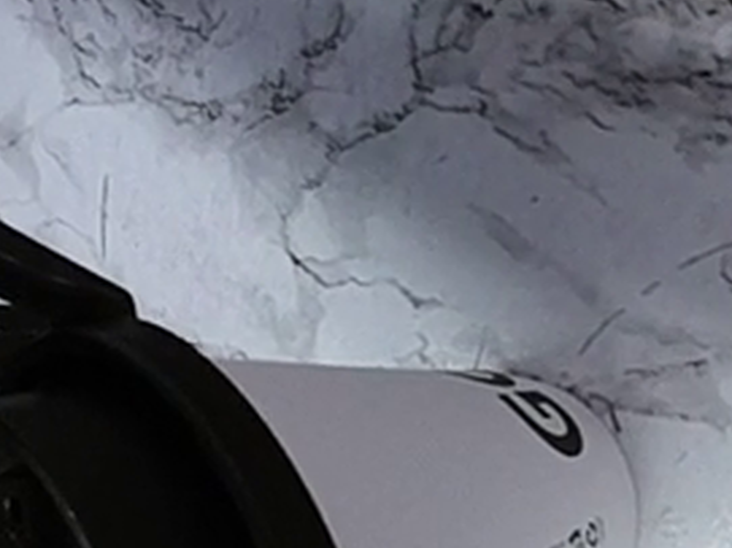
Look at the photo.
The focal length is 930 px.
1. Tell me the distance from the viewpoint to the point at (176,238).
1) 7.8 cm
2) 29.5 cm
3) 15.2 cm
2)
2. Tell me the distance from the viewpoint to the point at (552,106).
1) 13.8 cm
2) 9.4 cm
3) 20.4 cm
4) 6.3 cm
3)
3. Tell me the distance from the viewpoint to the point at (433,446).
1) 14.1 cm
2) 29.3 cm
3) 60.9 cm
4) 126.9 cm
1)
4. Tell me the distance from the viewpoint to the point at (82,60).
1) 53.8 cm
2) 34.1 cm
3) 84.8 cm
2)
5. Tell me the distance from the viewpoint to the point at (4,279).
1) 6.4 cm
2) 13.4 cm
2)
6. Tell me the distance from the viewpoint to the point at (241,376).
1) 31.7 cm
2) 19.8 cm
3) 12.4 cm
3)
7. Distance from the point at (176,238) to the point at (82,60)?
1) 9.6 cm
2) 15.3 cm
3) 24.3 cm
1)
